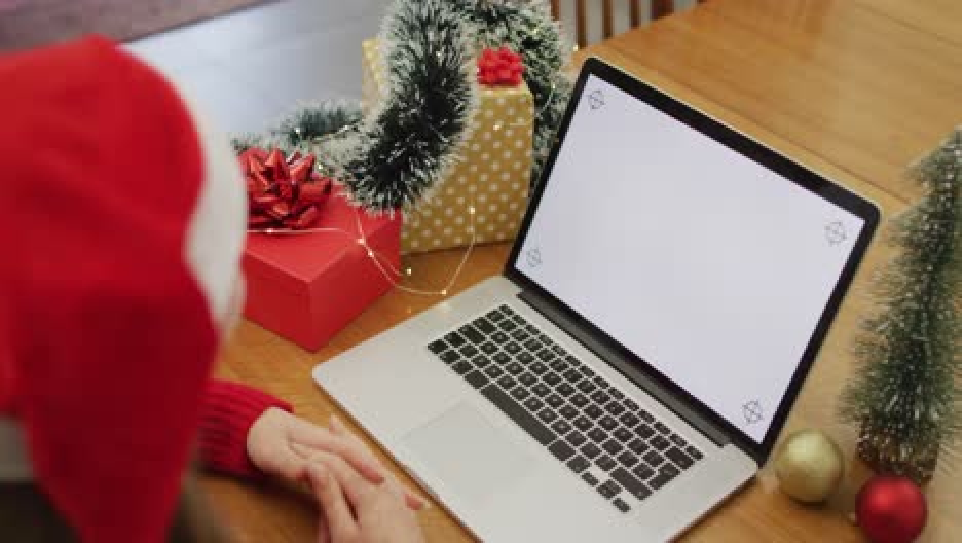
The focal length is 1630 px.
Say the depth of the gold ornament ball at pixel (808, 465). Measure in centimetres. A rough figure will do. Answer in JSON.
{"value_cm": 141}
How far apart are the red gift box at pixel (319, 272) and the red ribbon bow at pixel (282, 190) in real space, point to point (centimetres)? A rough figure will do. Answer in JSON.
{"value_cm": 10}
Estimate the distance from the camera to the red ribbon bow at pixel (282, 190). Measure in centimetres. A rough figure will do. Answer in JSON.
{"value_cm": 157}
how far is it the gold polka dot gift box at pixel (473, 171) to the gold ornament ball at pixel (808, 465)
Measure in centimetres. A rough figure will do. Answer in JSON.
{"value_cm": 47}
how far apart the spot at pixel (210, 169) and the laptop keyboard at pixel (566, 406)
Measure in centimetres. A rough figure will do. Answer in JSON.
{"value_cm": 52}
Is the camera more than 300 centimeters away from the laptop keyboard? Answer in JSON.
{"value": false}
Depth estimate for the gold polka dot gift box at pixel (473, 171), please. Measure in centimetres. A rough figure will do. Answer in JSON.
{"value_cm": 166}
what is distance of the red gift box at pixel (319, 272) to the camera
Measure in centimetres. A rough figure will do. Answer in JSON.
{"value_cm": 153}
